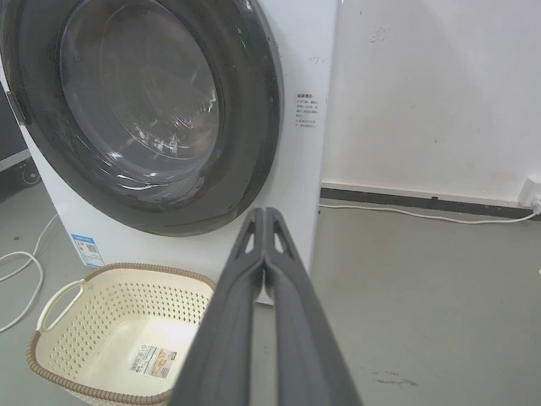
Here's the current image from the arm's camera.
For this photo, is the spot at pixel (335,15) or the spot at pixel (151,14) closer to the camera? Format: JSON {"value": "spot at pixel (335,15)"}
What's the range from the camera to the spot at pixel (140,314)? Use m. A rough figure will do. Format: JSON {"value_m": 0.62}
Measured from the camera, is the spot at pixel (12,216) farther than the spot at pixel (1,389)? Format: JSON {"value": true}
